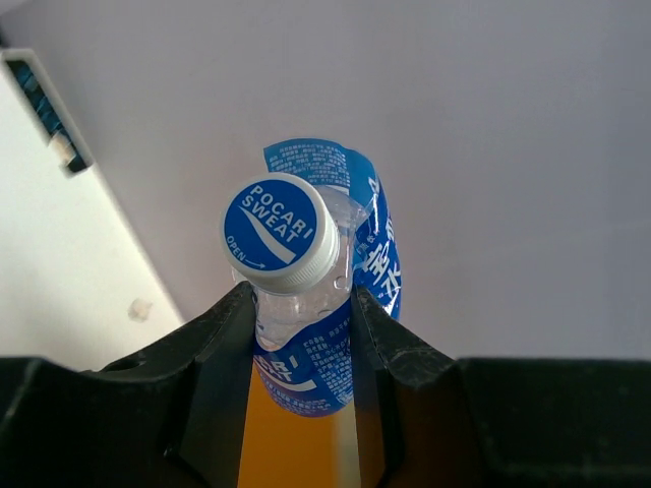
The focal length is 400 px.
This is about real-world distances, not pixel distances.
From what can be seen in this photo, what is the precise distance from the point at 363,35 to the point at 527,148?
0.189 meters

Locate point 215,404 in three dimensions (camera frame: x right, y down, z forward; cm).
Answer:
(-2.3, 3.5, 8.9)

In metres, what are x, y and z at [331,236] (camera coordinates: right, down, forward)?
(0.004, -0.003, 0.113)

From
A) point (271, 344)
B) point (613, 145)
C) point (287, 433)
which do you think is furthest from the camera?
point (613, 145)

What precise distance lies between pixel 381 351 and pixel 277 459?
16.7 cm

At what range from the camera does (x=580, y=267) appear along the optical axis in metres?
0.443

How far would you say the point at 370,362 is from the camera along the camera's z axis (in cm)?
8.1

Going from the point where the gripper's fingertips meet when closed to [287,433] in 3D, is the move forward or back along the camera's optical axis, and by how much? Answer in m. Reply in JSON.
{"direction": "forward", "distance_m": 0.075}

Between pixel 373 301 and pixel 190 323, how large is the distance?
54 mm

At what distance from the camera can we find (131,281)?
1.407 ft

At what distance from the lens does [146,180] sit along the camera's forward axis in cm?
42.5

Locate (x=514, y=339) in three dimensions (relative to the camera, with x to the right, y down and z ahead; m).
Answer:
(0.248, 0.115, 0.500)

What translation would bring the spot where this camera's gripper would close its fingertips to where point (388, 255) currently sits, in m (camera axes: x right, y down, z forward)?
(0.033, -0.014, 0.007)

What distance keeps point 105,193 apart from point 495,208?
0.410 meters

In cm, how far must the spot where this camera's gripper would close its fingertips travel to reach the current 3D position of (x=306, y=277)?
3.9

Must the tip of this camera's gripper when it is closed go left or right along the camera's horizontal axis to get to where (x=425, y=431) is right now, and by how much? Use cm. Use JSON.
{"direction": "right", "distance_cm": 1.9}

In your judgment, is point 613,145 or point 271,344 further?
point 613,145

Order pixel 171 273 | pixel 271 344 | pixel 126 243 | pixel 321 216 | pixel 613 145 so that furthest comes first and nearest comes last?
pixel 171 273
pixel 126 243
pixel 613 145
pixel 271 344
pixel 321 216

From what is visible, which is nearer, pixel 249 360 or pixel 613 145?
pixel 249 360

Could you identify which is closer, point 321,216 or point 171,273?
point 321,216

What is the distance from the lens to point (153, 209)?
44.1 cm

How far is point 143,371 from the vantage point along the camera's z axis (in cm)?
7.0

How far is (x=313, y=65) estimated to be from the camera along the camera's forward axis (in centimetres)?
35.8

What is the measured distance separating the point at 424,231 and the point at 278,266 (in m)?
0.354

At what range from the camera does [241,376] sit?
0.116 m

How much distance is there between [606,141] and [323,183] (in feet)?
1.166

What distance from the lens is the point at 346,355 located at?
5.48 inches
